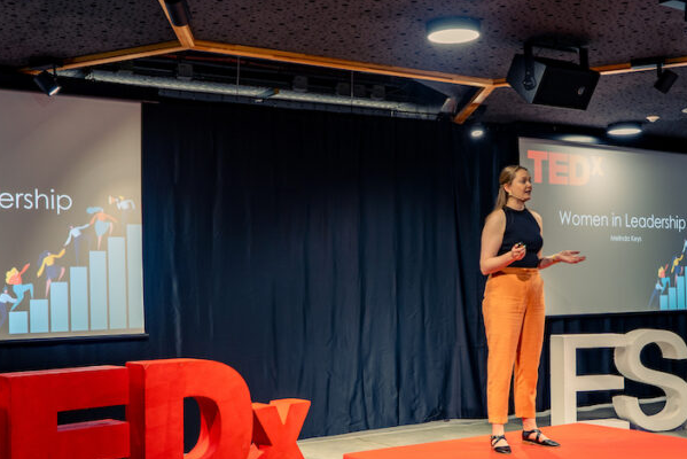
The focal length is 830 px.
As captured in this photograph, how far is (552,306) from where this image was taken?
7059mm

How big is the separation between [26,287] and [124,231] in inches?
27.4

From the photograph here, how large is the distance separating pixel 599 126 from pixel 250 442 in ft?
14.9

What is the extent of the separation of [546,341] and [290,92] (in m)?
3.04

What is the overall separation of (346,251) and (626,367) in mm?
2224

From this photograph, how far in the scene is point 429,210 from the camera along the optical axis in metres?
6.64

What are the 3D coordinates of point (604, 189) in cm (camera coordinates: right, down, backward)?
(234, -35, -742)

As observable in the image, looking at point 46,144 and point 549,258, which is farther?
point 46,144

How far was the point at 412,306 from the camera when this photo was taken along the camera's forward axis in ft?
21.2

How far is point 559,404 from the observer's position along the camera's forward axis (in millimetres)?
5998

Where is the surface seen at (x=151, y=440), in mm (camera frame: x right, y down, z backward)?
(-948, 1043, -4063)

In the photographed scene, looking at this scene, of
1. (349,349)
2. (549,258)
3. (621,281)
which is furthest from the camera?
(621,281)

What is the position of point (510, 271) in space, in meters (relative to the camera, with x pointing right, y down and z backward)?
(0.87, 0.22, -4.30)

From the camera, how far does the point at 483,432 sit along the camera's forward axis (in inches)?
237

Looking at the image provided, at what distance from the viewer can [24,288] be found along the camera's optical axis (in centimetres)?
505

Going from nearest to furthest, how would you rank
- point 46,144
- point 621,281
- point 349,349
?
1. point 46,144
2. point 349,349
3. point 621,281

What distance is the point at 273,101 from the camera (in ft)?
21.8

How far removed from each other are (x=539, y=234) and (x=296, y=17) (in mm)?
1714

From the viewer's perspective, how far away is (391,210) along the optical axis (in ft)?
21.2

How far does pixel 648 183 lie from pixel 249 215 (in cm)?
395

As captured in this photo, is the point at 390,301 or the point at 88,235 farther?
the point at 390,301

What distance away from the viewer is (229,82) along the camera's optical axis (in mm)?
6317

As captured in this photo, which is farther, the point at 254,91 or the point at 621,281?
the point at 621,281
